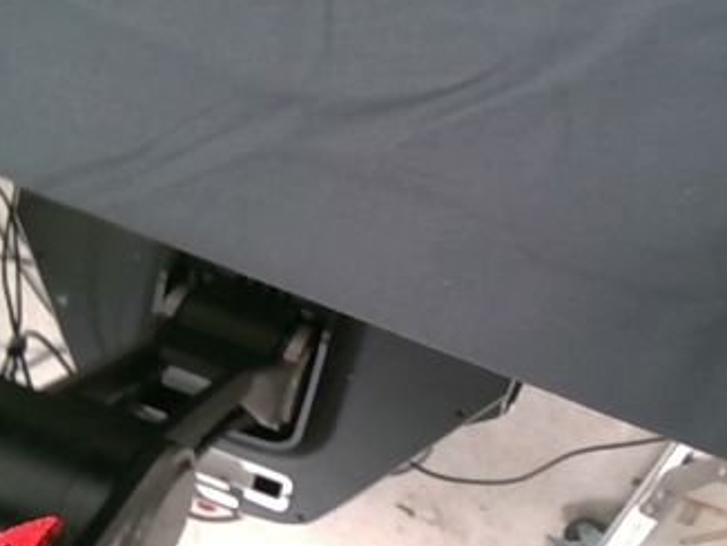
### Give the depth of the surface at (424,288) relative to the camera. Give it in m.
Around 0.282 m

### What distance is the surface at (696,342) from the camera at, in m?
Around 0.265 m

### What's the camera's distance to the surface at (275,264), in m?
Around 0.291 m

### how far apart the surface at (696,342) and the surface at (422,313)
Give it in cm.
Around 8.9 cm

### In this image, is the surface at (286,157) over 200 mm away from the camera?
Yes

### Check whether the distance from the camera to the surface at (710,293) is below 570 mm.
Yes

